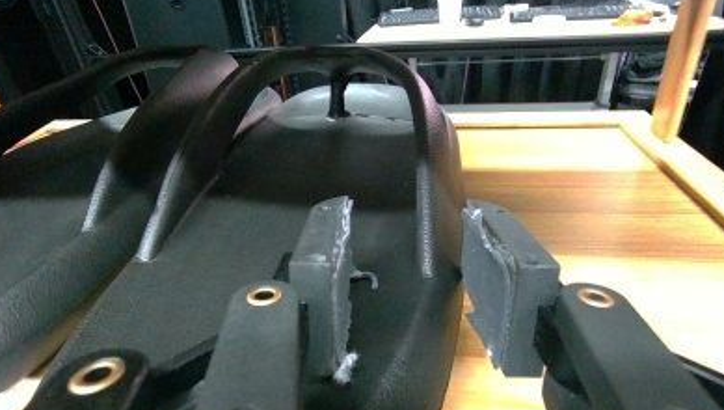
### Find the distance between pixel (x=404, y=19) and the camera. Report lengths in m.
Around 1.420 m

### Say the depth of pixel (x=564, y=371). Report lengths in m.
Around 0.067 m

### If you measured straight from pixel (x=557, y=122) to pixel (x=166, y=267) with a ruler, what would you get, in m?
Around 0.240 m

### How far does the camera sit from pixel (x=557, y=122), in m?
Around 0.260 m

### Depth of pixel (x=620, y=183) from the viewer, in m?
Around 0.192 m

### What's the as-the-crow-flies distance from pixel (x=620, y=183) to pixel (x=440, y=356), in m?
Around 0.155 m

